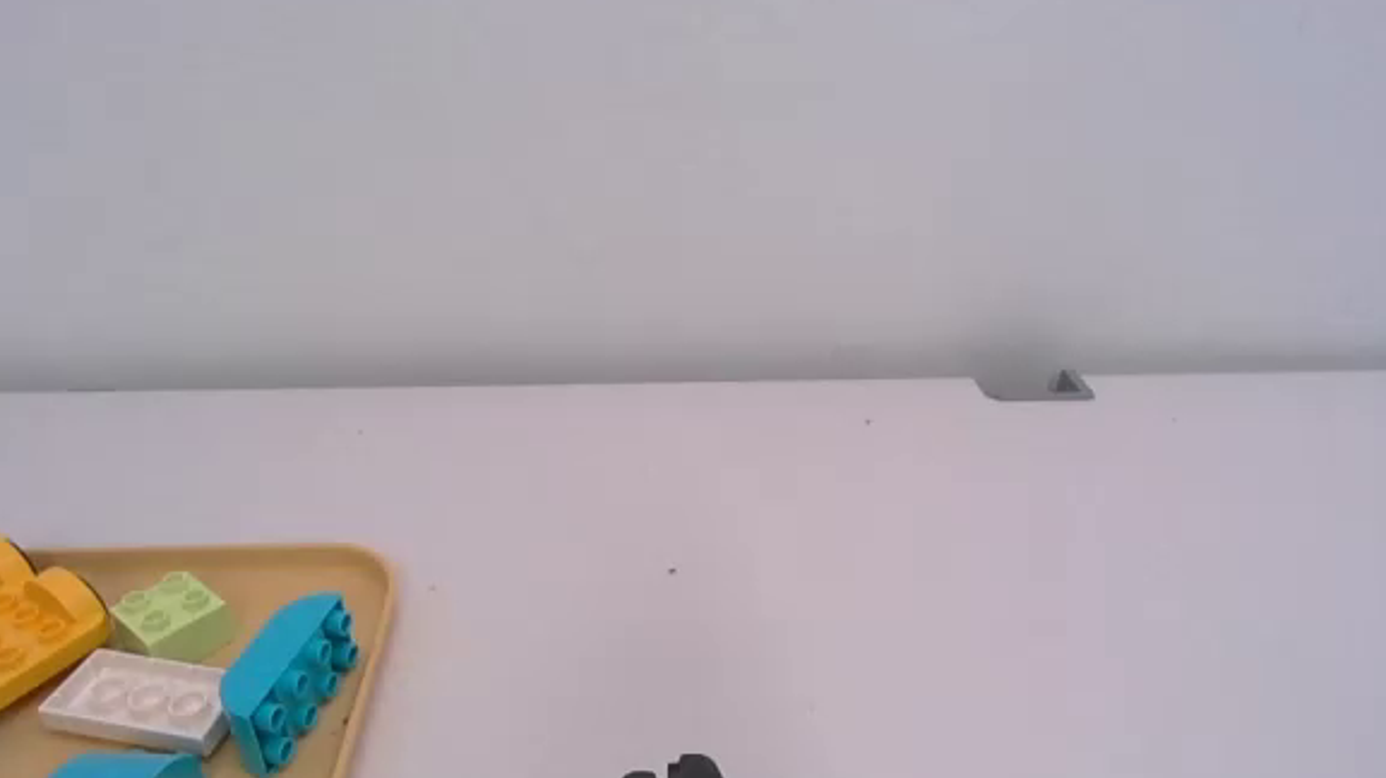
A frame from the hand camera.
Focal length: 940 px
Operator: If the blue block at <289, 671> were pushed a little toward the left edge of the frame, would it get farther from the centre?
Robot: Yes
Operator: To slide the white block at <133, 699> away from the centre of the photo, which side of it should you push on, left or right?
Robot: Right
